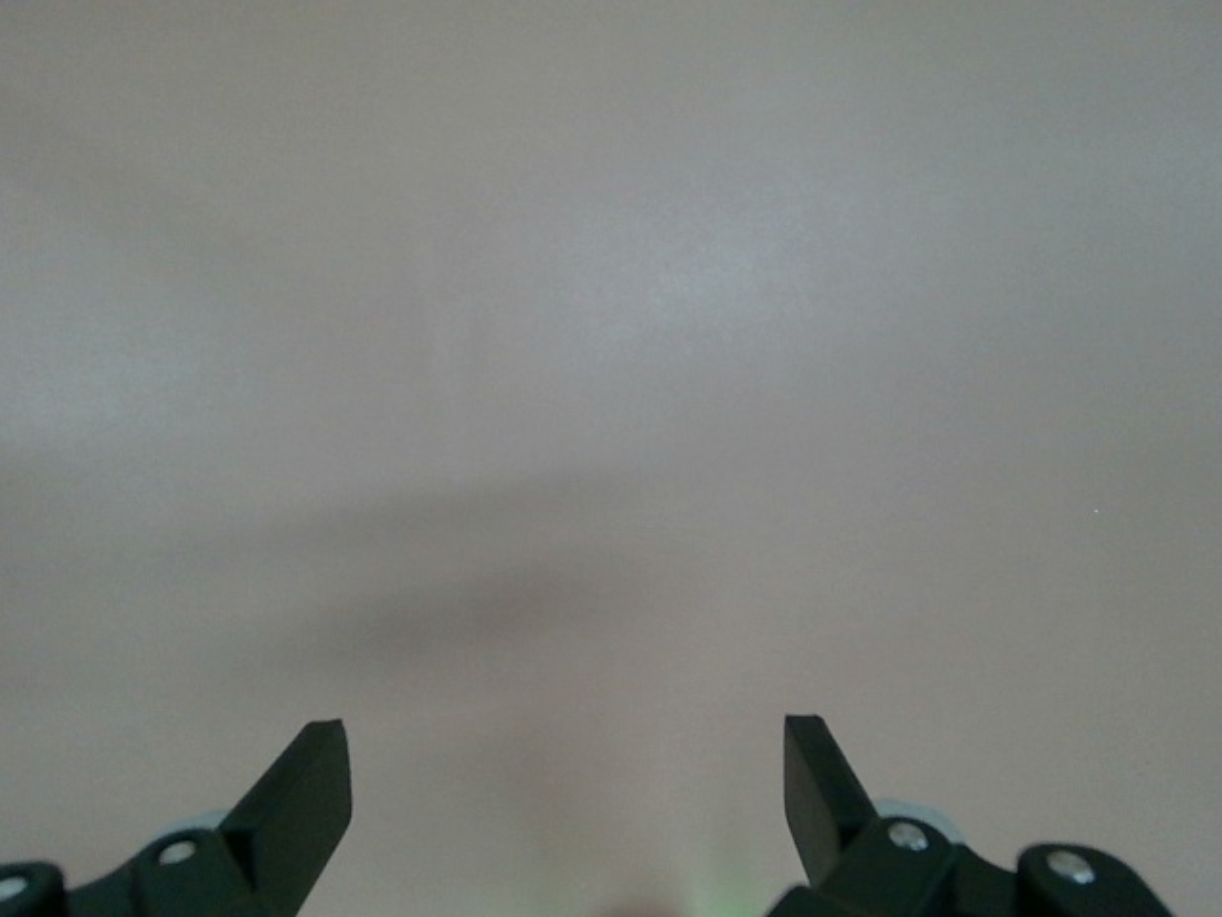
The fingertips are 49 cm off the table.
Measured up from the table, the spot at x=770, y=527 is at 0 cm.
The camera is 65 cm above the table.
